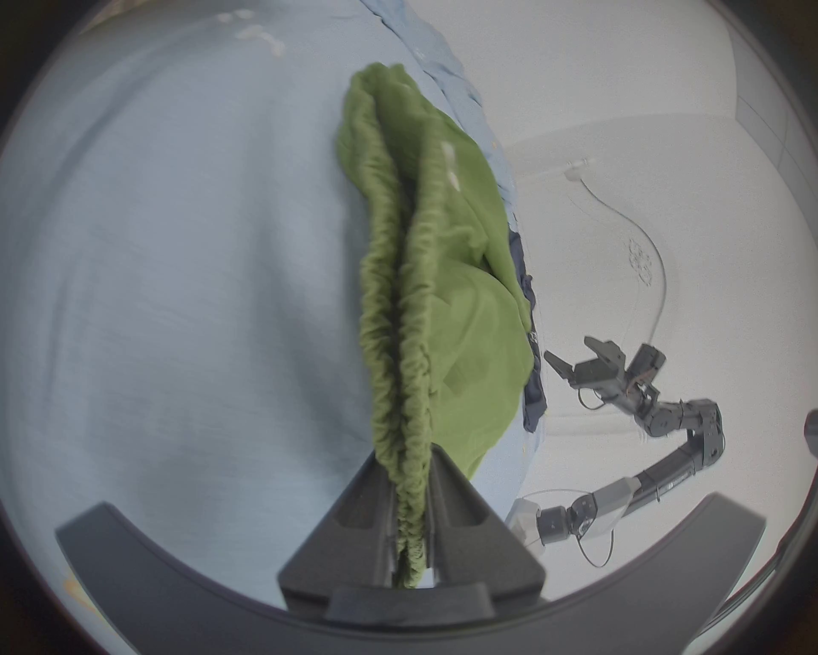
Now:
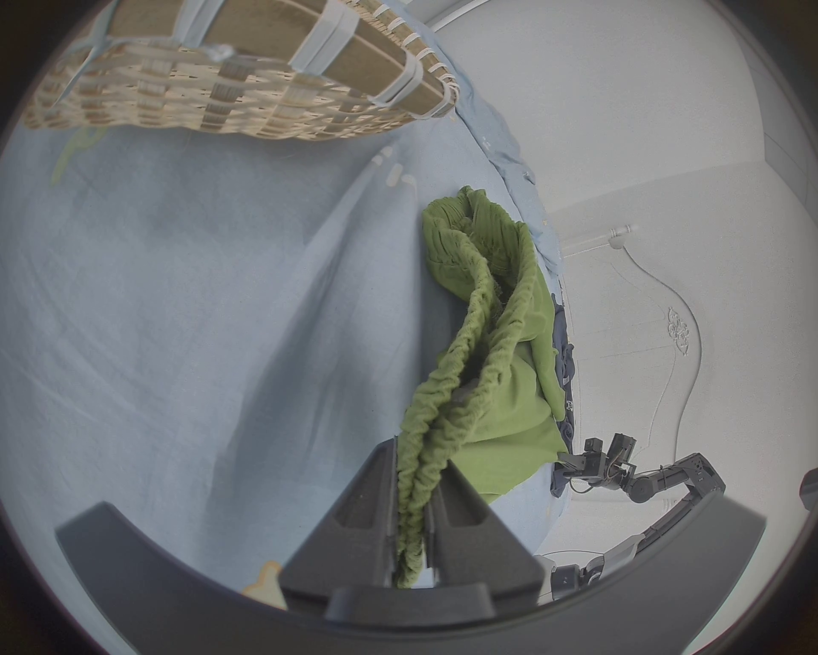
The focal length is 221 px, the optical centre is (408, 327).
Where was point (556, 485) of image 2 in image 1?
[529, 421]
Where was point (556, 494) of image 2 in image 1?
[530, 429]
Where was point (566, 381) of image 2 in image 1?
[529, 308]
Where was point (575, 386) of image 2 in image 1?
[537, 319]
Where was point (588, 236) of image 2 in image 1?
[543, 168]
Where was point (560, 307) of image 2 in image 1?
[515, 235]
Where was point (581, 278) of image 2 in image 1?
[537, 210]
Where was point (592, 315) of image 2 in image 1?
[550, 246]
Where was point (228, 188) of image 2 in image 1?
out of view
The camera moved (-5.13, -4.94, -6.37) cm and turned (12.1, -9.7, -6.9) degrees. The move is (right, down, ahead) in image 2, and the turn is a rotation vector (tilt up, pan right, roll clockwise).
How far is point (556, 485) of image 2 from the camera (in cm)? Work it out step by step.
Match in image 1: (529, 421)
Lens distortion: too large to triangulate
Depth: about 39.1 cm
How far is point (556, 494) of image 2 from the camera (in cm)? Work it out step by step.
Match in image 1: (530, 429)
Lens distortion: too large to triangulate
Depth: about 41.3 cm
